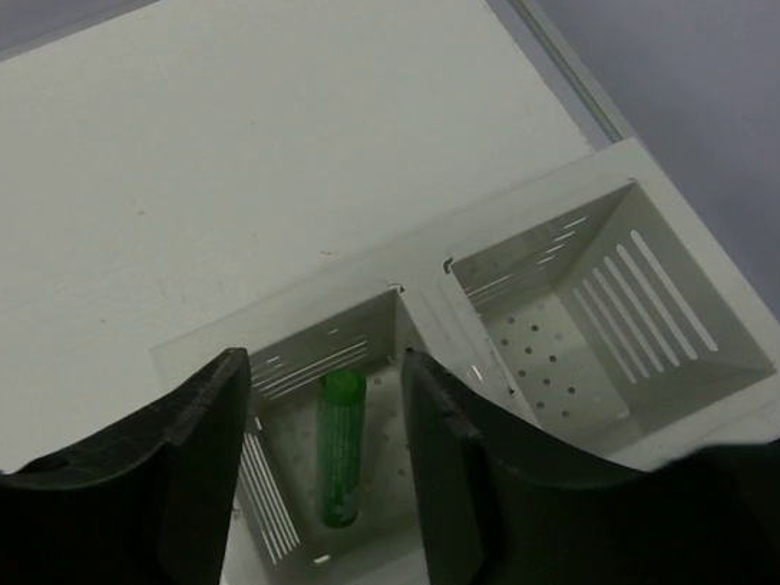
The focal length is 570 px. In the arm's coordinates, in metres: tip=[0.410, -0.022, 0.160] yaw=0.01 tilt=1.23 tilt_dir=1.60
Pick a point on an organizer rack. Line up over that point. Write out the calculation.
Organizer rack: pixel (286, 326)
Where the gripper would land: (341, 415)
Offset right in the image ~ -0.015 m
Offset up in the image ~ 0.019 m
Image right, in the arm's axes = (cos(yaw), sin(yaw)) = (cos(0.01), sin(0.01)) = (1.000, 0.010)
Image up, in the arm's axes = (-sin(yaw), cos(yaw)) = (-0.010, 1.000)
Move = offset right * image right + offset up * image up = -0.015 * (1.000, 0.010) + 0.019 * (-0.010, 1.000) = (-0.015, 0.019) m
Target = tip + move = (0.410, -0.022) + (-0.015, 0.019) = (0.395, -0.003) m
Distance to move = sqrt((-0.015)**2 + 0.019**2) = 0.024 m
Lined up before moving (within 0.02 m)? 0.024 >= 0.02, so no
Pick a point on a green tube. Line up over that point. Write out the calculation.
Green tube: pixel (343, 446)
Where the gripper would land: (341, 415)
Offset right in the image ~ 0.000 m
Offset up in the image ~ -0.012 m
Image right, in the arm's axes = (cos(yaw), sin(yaw)) = (cos(0.01), sin(0.01)) = (1.000, 0.010)
Image up, in the arm's axes = (-sin(yaw), cos(yaw)) = (-0.010, 1.000)
Move = offset right * image right + offset up * image up = 0.000 * (1.000, 0.010) + (-0.012) * (-0.010, 1.000) = (0.000, -0.012) m
Target = tip + move = (0.410, -0.022) + (0.000, -0.012) = (0.410, -0.034) m
Distance to move = sqrt(0.000**2 + (-0.012)**2) = 0.012 m
Lined up before moving (within 0.02 m)? 0.012 < 0.02, so yes
